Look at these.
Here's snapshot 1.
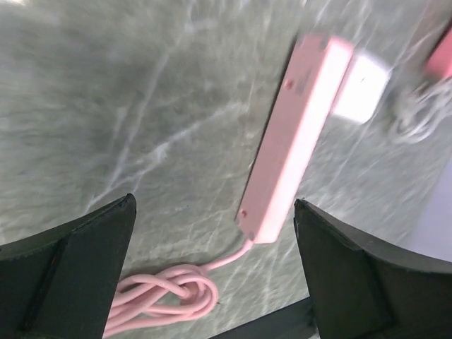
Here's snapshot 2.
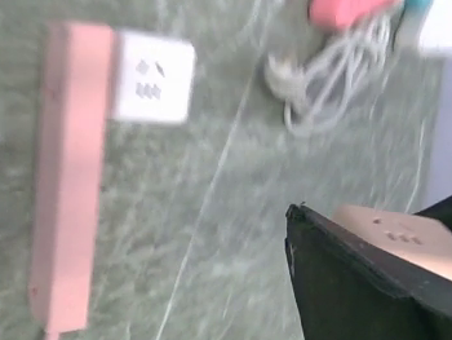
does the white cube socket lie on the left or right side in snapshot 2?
left
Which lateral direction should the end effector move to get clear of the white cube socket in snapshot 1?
left
